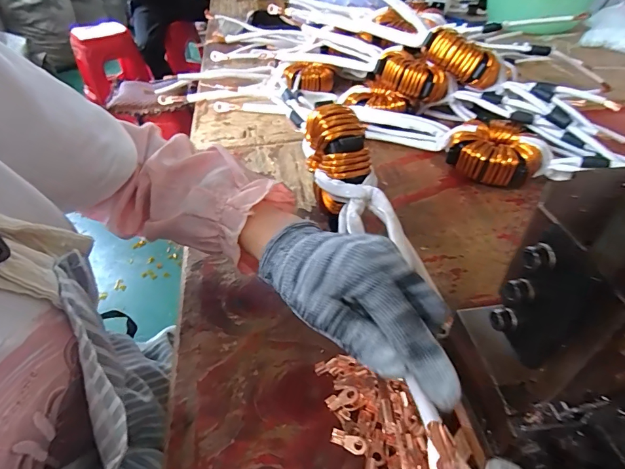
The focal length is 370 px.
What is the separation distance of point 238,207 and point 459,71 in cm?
44.4

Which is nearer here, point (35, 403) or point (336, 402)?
point (35, 403)

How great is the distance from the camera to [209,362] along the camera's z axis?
0.317m

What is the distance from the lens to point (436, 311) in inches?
7.90

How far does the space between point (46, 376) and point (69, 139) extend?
158mm

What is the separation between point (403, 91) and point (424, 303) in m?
0.487

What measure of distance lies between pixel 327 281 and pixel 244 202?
10.0cm

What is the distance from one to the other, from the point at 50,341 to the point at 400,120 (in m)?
0.529

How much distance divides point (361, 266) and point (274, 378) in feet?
0.533

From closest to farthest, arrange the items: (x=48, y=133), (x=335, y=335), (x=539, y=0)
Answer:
(x=335, y=335) < (x=48, y=133) < (x=539, y=0)

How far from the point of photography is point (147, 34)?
2.214m

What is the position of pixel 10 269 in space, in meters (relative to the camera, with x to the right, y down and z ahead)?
(-0.144, 0.017, 0.177)

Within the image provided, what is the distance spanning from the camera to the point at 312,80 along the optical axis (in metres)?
0.742

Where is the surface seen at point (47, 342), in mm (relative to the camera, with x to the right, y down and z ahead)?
(-136, 55, 190)

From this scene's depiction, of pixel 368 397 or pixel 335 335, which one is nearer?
pixel 335 335

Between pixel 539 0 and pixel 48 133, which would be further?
pixel 539 0

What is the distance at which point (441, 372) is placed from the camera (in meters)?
0.178

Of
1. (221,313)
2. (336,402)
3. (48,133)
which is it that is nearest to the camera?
(48,133)

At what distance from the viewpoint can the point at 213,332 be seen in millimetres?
340

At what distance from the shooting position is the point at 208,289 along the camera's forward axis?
0.380m

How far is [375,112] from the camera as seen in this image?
0.596 m

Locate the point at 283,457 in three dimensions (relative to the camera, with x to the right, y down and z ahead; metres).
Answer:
(-0.021, 0.158, 0.262)

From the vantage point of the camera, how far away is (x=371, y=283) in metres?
0.193
